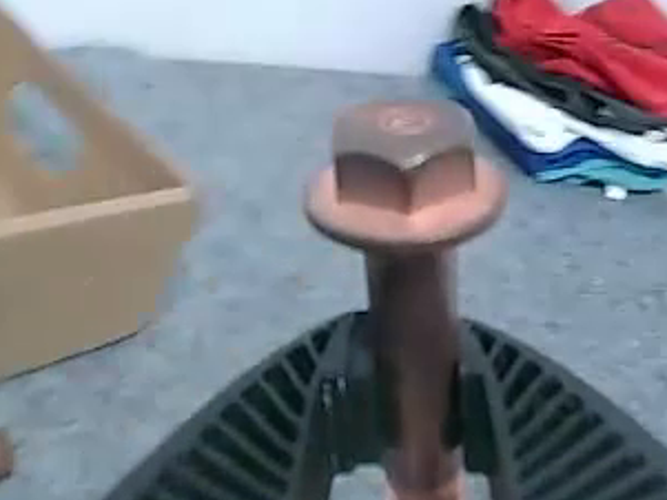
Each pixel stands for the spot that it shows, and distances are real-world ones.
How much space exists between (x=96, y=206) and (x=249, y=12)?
31.9cm

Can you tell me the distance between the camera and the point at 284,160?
55.3 centimetres

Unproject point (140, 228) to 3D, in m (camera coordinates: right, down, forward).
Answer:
(-0.064, -0.008, 0.351)

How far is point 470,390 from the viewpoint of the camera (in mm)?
117

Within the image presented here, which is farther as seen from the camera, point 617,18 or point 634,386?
point 617,18

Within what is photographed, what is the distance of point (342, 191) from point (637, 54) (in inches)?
25.59

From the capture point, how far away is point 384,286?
115mm

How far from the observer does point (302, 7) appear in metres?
0.65

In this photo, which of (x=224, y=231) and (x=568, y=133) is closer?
(x=224, y=231)

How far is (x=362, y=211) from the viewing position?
0.367 ft

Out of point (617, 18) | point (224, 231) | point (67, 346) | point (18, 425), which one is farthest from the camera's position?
point (617, 18)

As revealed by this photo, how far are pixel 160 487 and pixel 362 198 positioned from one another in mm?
36

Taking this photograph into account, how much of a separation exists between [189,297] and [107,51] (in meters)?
0.21

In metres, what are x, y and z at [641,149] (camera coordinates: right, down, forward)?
(0.217, -0.070, 0.683)

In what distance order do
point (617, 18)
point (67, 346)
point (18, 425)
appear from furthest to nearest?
1. point (617, 18)
2. point (67, 346)
3. point (18, 425)

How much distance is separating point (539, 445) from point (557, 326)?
431mm

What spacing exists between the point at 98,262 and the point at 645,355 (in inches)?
12.38

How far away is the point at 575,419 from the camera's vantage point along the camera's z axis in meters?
0.10

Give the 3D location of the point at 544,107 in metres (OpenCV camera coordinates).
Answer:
(0.141, -0.096, 0.660)

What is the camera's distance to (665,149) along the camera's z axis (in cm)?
69.4

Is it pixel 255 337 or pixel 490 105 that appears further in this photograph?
pixel 490 105

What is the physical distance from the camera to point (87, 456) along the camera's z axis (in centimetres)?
34.5

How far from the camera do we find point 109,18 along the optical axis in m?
0.57
